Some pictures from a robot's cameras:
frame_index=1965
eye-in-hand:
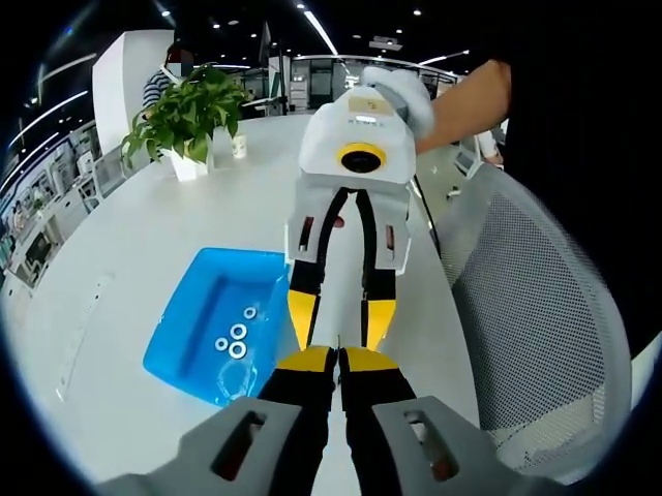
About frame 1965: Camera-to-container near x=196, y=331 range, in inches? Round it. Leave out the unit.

8

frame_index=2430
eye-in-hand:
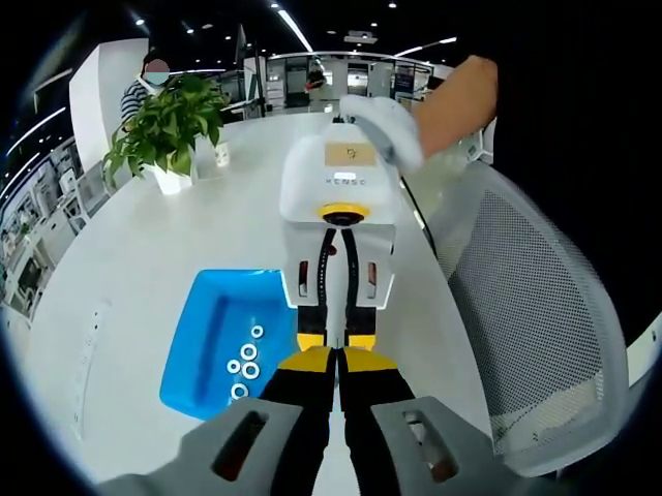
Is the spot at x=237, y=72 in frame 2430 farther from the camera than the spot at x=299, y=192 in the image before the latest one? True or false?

true

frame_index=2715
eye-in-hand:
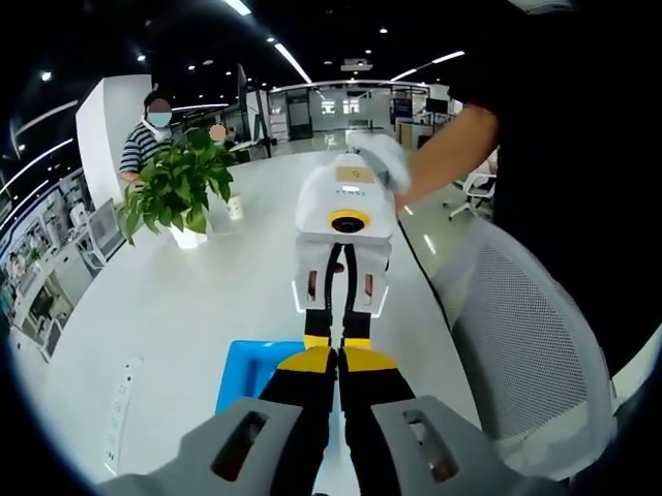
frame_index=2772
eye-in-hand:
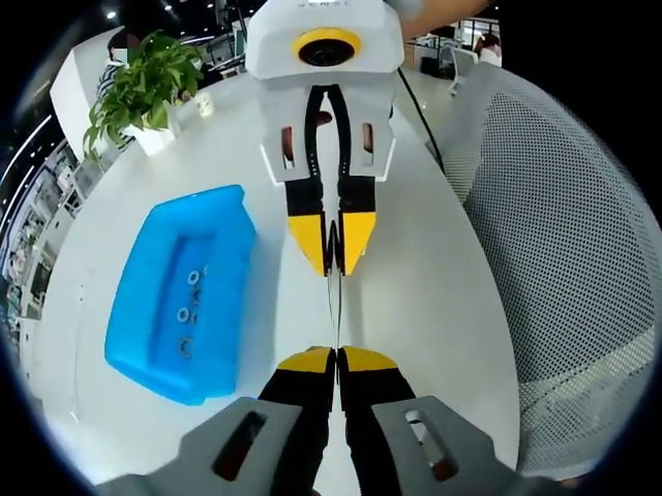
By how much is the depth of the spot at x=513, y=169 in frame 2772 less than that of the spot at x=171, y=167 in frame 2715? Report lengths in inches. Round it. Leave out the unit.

10

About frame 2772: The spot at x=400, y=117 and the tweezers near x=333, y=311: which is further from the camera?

spot at x=400, y=117

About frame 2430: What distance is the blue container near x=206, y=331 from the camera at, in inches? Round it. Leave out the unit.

9

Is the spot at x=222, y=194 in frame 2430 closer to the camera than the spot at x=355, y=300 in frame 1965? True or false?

false

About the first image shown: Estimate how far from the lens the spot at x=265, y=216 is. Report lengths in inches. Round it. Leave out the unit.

15

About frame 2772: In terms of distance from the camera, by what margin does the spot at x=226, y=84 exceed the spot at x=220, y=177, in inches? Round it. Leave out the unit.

25

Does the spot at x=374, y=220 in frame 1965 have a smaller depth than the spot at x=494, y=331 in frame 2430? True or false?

true

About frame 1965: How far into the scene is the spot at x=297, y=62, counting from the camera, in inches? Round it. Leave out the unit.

162

